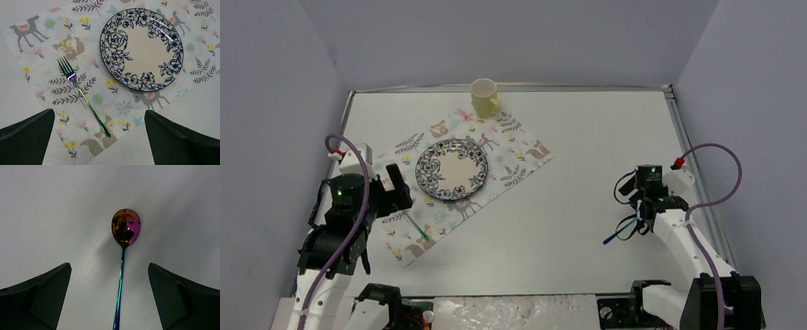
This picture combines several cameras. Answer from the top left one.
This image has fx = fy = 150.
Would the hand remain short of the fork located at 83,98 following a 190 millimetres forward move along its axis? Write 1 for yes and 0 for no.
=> 0
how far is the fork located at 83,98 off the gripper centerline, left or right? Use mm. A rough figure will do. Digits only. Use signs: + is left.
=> 43
